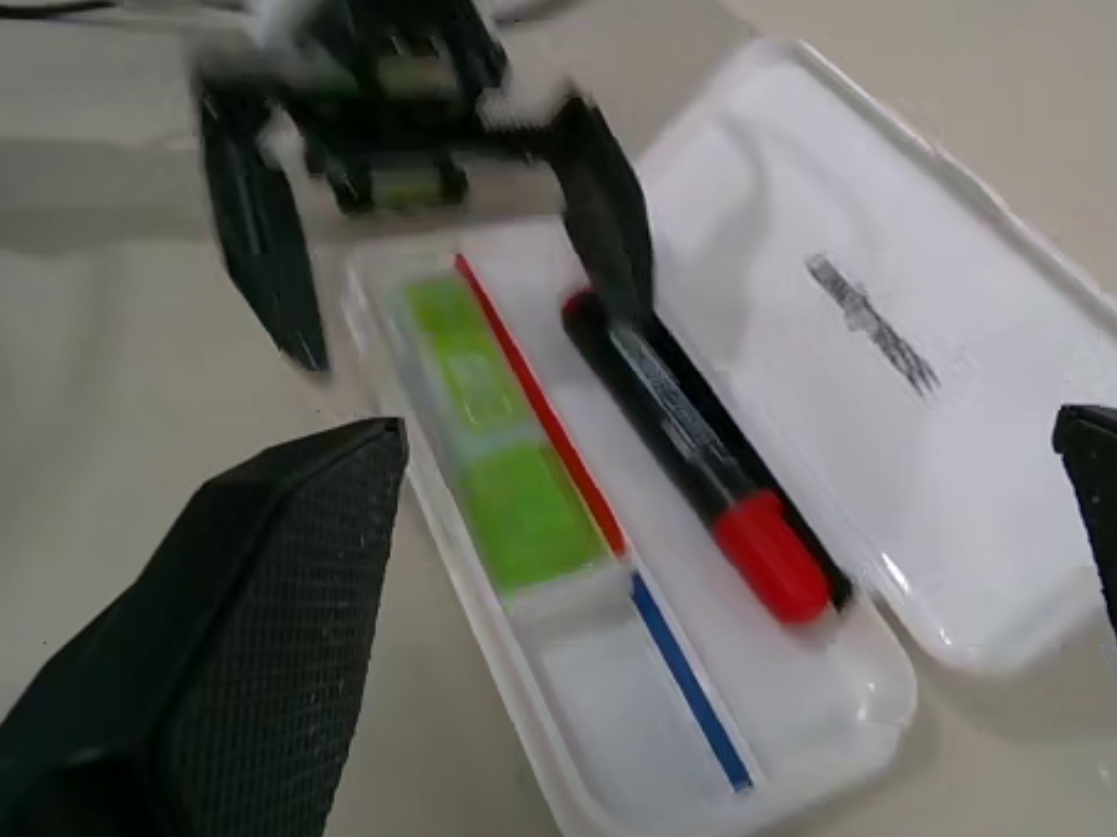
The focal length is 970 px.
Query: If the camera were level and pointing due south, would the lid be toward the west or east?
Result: West.
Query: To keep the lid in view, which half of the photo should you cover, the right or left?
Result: Left.
